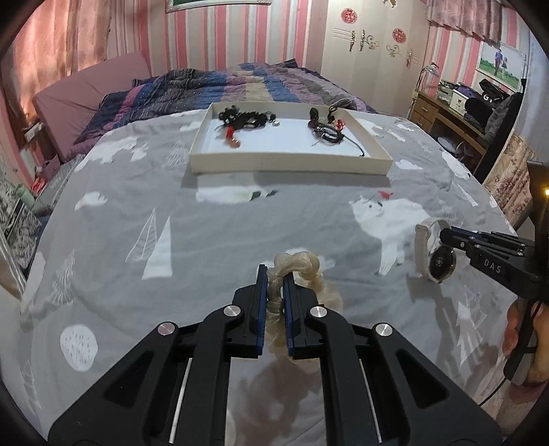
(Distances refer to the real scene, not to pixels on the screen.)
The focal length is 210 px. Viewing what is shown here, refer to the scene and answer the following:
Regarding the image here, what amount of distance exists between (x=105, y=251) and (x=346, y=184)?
34.5 centimetres

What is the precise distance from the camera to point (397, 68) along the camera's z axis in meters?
1.94

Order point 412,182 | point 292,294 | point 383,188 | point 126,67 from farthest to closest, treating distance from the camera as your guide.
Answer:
1. point 126,67
2. point 412,182
3. point 383,188
4. point 292,294

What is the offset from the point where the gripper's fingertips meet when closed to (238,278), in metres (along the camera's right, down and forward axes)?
(-0.034, 0.022, 0.067)

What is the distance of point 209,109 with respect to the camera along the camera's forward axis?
1.323ft

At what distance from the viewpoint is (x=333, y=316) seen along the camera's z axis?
0.07m

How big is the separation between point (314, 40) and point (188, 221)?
9.426 ft

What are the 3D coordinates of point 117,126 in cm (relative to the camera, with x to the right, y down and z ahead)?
(-99.7, -59.0, 98.5)

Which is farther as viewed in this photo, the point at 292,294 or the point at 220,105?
the point at 220,105

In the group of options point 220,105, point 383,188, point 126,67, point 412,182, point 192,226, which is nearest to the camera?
point 192,226

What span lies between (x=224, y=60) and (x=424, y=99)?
8.293ft

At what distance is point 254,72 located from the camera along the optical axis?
1722 mm

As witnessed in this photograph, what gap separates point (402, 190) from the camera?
31.1 centimetres

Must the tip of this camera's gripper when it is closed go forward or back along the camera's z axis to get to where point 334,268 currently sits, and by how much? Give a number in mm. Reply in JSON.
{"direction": "forward", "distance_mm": 80}

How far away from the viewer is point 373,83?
2130 mm

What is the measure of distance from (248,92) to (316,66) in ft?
4.75

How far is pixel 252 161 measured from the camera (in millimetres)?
292

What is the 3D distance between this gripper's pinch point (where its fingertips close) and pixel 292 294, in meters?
0.04

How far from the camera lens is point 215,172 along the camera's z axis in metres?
0.30

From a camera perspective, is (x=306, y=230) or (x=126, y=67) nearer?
(x=306, y=230)

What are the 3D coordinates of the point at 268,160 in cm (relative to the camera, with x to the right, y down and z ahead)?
(-0.8, -8.2, 29.3)

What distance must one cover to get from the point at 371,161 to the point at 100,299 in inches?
16.30

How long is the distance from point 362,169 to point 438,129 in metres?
2.40

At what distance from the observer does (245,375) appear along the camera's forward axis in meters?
0.13

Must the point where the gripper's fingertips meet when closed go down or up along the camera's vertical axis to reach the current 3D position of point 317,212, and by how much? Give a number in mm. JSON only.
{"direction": "up", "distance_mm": 43}

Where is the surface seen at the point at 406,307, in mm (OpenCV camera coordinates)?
(142, 95, 181)

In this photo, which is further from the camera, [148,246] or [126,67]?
[126,67]
